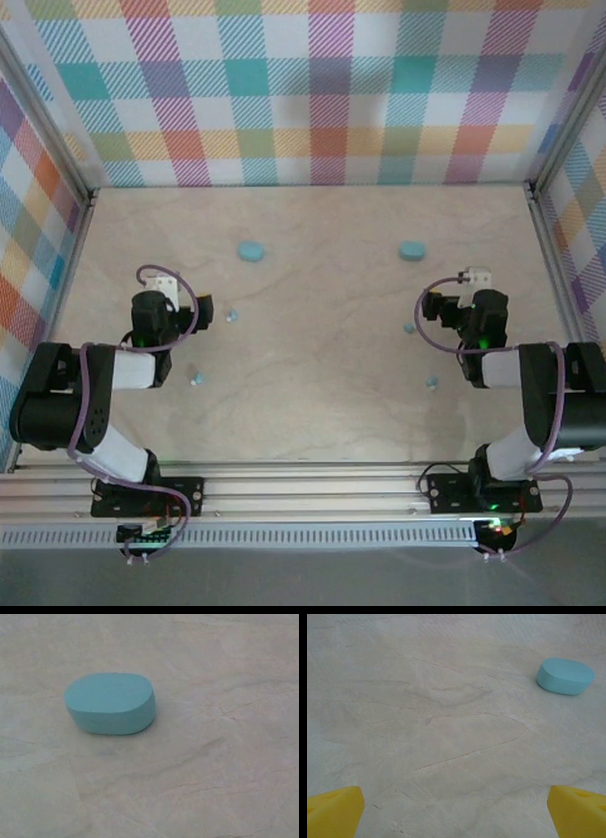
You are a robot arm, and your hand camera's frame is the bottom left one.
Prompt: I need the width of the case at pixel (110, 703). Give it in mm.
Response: 57

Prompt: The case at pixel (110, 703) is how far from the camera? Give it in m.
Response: 0.217

